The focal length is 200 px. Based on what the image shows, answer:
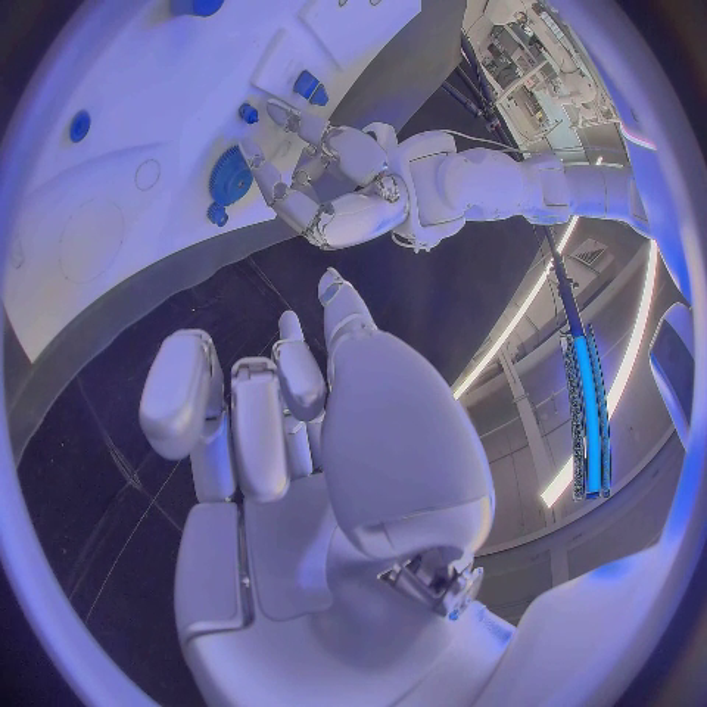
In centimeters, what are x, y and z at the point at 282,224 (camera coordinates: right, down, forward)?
(-14.4, -22.8, 39.5)

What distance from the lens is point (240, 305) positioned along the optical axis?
0.779 meters

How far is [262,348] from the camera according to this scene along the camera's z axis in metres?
0.823

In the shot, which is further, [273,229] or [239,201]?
[273,229]

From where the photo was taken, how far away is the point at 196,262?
0.223m

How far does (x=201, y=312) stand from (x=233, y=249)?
0.488 meters

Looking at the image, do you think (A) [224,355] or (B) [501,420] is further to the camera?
(B) [501,420]

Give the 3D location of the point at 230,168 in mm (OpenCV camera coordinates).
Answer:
(-121, -153, 152)

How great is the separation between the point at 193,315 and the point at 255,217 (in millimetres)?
524

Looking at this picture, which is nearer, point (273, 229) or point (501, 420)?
point (273, 229)

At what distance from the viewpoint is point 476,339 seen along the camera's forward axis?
1035 mm

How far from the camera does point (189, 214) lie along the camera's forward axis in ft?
0.514

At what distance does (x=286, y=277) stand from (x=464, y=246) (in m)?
0.865

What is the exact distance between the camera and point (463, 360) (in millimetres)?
1117

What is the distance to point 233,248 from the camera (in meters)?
0.289

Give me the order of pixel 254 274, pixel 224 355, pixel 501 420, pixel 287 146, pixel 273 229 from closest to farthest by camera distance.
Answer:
pixel 287 146 → pixel 273 229 → pixel 224 355 → pixel 254 274 → pixel 501 420

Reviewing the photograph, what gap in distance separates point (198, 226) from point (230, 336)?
613 mm

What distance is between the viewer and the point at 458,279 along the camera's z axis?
2.866 feet

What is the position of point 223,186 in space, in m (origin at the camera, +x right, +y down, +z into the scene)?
(-0.132, -0.142, 0.160)

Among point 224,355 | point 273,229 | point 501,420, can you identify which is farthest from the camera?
point 501,420

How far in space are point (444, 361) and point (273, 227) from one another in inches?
43.48

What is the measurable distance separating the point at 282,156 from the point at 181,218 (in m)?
0.155

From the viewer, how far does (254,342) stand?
2.620ft
